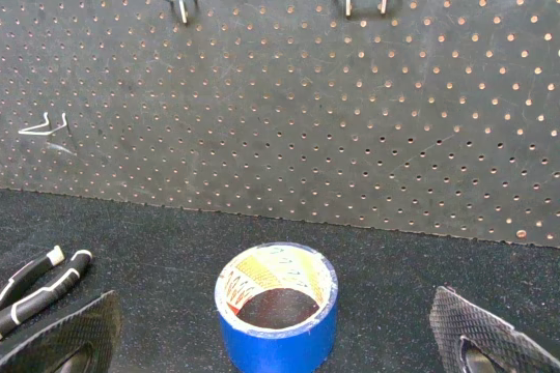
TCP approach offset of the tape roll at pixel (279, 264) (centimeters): 15.2
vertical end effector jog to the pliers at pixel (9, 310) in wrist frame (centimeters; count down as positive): 15.0
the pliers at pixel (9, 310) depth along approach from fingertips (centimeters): 12.4
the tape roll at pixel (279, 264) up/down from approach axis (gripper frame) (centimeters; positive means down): 12.0
